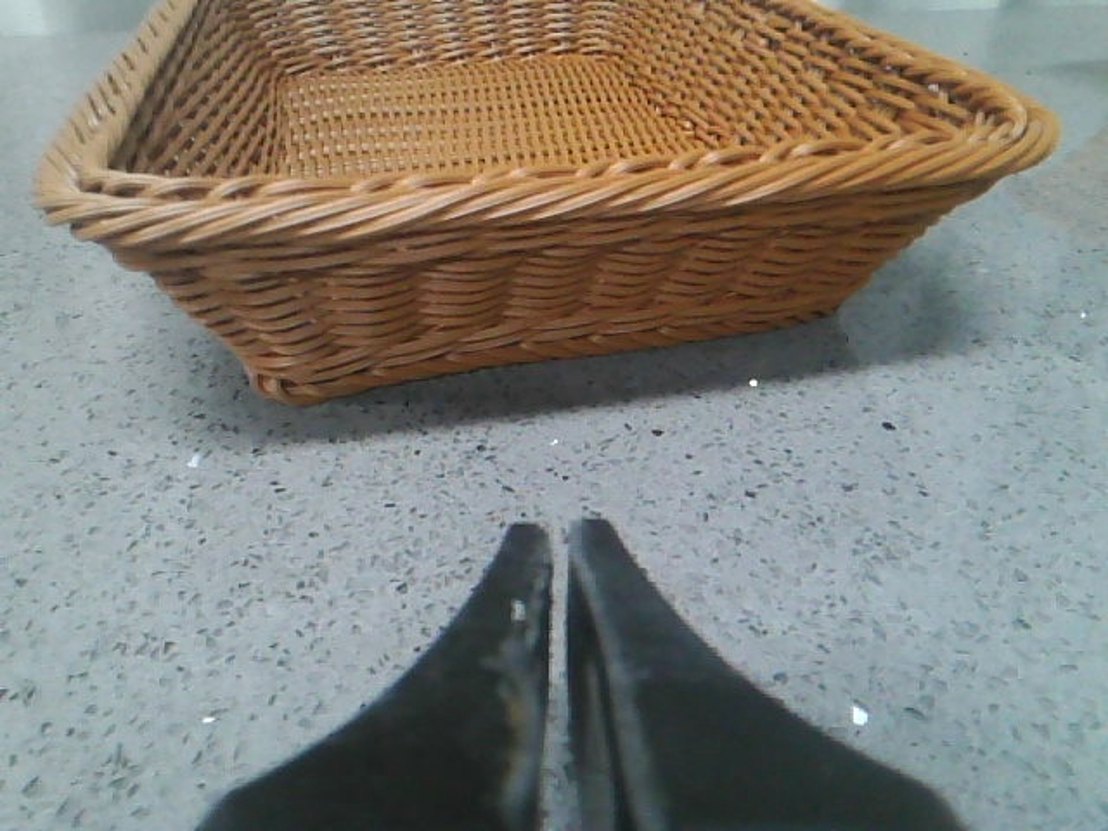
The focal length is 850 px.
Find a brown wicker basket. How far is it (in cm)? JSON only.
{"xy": [521, 191], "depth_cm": 17.4}
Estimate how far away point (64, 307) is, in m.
0.261
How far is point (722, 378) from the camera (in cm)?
23.6
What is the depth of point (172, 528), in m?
0.185
